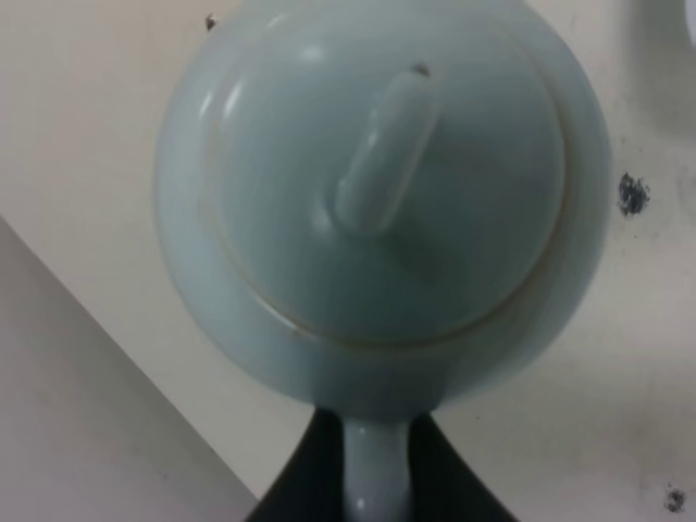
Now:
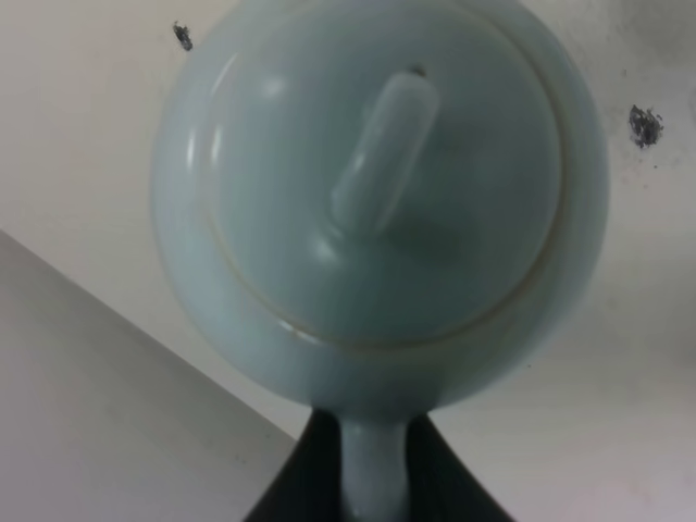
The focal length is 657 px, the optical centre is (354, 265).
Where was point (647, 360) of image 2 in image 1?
[594, 431]
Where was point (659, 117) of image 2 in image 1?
[647, 189]
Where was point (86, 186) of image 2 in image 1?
[75, 161]
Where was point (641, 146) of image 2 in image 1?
[625, 213]
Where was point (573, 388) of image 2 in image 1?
[516, 450]
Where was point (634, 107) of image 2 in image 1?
[626, 174]
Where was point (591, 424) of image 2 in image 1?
[526, 491]
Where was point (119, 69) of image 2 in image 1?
[140, 50]
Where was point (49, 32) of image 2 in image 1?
[81, 2]
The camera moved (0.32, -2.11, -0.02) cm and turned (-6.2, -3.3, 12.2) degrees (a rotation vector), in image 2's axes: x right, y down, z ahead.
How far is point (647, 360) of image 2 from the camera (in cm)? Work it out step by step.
Same point in image 1: (594, 431)
Lens distortion: small
With the camera's turn undone = (594, 431) rotated by (6.2, 3.3, -12.2) degrees = (656, 302)
Disparity in y = 302 - 360 = -58 px
Pixels from centre = 302 - 265 = 37 px
Depth = (focal length · move down - pixels from centre · move ahead) / disparity = (657 · (-2.11) - 37 · (-0.02)) / (-58) = (-1386.27 - (-0.74)) / (-58) = -1385.53 / (-58) = 23.9 cm
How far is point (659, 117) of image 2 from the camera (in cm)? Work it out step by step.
Same point in image 1: (647, 189)
Lens distortion: small
With the camera's turn undone = (647, 189) rotated by (6.2, 3.3, -12.2) degrees = (669, 45)
Disparity in y = 45 - 117 = -72 px
Pixels from centre = 45 - 265 = -220 px
Depth = (focal length · move down - pixels from centre · move ahead) / disparity = (657 · (-2.11) - (-220) · (-0.02)) / (-72) = (-1386.27 - 4.4) / (-72) = -1390.67 / (-72) = 19.3 cm
